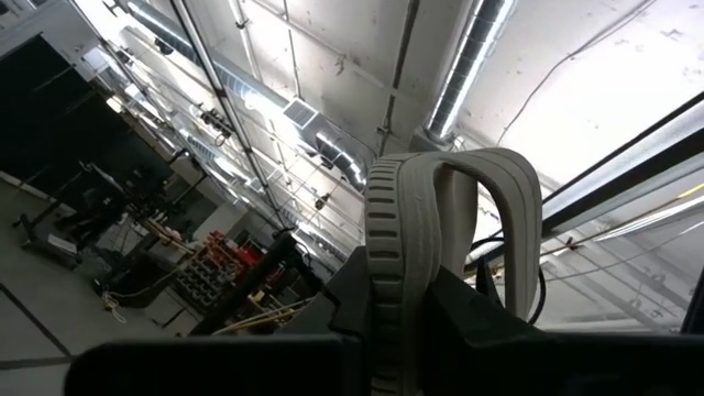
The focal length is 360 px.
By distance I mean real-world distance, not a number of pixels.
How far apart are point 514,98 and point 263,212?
155.76 inches

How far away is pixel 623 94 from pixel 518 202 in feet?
8.087

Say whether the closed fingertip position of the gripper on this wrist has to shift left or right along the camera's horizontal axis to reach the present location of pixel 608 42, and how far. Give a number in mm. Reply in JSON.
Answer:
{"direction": "right", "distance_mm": 1336}

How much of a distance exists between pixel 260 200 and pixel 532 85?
4116 mm

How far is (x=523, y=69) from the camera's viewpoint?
2.248 m

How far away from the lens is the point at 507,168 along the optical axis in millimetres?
115

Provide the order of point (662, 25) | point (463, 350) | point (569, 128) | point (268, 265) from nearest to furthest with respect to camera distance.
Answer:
point (463, 350)
point (268, 265)
point (662, 25)
point (569, 128)

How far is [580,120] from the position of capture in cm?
225.7

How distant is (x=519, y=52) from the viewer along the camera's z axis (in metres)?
2.184

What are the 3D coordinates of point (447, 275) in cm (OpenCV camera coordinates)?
(2.2, 1.8, 8.4)

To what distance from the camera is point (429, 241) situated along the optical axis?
0.281 feet

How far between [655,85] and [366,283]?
248.3cm

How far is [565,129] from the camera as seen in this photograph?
235.7 cm

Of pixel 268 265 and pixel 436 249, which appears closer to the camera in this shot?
pixel 436 249

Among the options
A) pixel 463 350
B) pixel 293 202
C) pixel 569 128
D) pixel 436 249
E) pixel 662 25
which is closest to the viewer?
pixel 463 350

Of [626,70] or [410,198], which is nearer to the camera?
[410,198]

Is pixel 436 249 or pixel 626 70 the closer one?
pixel 436 249

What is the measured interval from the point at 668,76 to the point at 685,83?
8.3cm

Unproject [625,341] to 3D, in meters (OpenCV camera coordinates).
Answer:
(0.027, 0.014, 0.035)

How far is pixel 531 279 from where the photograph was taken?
117 millimetres

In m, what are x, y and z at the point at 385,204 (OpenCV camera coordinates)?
(0.008, 0.001, 0.090)

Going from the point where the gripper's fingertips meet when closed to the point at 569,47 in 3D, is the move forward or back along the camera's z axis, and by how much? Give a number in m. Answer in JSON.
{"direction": "forward", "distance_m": 1.888}

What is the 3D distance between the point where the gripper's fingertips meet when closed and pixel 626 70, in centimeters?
242.6

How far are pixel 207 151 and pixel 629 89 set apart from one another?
496.2 cm

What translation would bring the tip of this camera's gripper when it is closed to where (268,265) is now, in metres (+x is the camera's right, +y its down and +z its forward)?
(-0.253, 0.161, 0.892)

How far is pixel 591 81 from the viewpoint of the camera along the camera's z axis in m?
2.054

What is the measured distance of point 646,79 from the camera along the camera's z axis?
188.0 centimetres
